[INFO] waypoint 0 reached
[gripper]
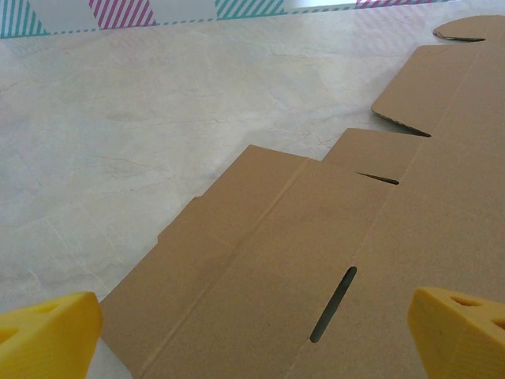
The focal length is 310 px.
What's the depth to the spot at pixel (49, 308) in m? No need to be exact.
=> 0.08
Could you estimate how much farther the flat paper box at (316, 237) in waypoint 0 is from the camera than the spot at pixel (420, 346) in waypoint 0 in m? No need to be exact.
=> 0.07
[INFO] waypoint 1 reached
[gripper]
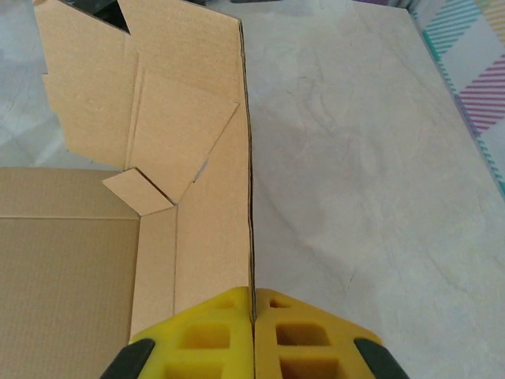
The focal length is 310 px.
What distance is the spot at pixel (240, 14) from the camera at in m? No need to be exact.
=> 0.50
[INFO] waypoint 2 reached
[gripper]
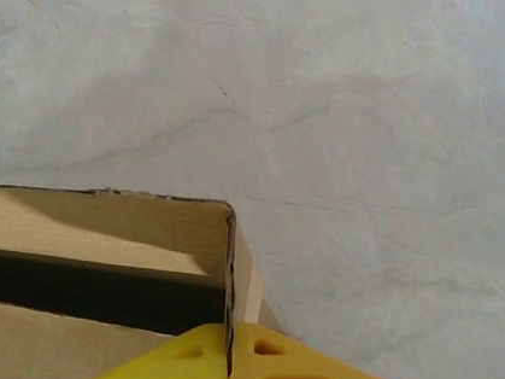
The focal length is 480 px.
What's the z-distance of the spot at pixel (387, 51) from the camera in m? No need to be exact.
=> 0.30
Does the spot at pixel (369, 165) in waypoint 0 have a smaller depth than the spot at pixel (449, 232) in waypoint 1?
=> Yep
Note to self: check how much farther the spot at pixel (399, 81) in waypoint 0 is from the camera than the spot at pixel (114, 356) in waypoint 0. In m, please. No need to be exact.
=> 0.10
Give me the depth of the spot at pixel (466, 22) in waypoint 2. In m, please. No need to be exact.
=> 0.30
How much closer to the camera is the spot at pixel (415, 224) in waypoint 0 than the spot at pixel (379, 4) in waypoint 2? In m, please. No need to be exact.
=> 0.16
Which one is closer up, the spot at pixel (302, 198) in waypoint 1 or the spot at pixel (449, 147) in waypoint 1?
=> spot at pixel (302, 198) in waypoint 1
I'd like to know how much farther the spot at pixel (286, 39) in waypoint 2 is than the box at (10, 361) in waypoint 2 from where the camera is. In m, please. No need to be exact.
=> 0.19
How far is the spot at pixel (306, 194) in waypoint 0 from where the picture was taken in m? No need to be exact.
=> 0.18
